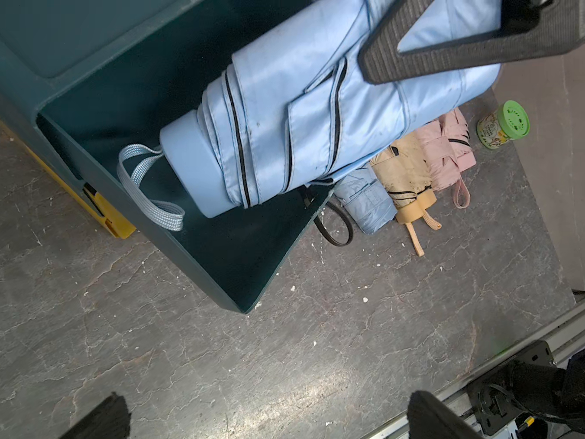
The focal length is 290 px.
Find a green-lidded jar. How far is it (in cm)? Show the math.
Location: (504, 125)
Endpoints: (493, 112), (512, 139)
Size in the image = sqrt((512 - 493)**2 + (139 - 112)**2) = 33 px
True size ~ 5.9 cm
Depth = focal length * true size / size in the image = 290 * 5.9 / 33 = 51.8 cm
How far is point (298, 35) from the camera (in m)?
0.126
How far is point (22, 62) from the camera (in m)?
0.124
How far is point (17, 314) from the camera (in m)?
0.289
